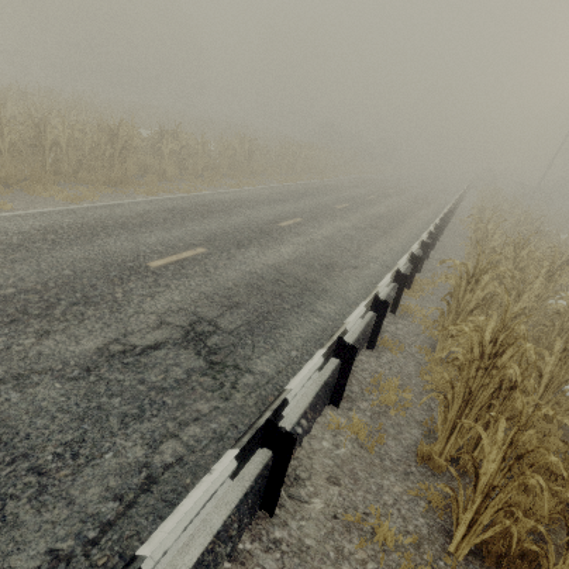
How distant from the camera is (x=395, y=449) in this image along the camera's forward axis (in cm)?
511

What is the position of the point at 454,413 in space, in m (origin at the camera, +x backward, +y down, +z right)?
(-4.88, 1.43, 1.86)

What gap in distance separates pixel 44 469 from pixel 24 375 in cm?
130

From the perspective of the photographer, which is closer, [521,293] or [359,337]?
[359,337]

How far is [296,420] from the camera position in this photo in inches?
196

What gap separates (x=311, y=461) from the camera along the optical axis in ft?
15.0

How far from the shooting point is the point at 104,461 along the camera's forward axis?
371 cm

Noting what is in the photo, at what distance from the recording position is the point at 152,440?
13.4 ft

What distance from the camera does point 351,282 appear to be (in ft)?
32.6

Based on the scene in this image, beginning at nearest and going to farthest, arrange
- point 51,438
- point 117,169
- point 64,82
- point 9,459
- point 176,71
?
point 9,459
point 51,438
point 117,169
point 64,82
point 176,71

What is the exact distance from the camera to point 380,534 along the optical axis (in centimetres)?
379

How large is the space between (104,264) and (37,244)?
1.30 metres

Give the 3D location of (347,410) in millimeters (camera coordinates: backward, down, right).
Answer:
(-5595, 1603, 787)

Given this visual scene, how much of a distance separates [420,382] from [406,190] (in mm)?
27317

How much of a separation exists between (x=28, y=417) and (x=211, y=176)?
52.9ft

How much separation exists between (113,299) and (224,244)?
4.03 metres

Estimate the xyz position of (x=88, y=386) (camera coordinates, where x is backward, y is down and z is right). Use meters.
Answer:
(-4.52, 1.05, -2.01)

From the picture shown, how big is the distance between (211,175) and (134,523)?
17.0 meters

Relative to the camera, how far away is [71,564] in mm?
2871

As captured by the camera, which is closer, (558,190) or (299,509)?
(299,509)

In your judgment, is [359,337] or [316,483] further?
[359,337]

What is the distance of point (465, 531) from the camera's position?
150 inches

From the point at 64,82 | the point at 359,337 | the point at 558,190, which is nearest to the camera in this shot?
the point at 359,337
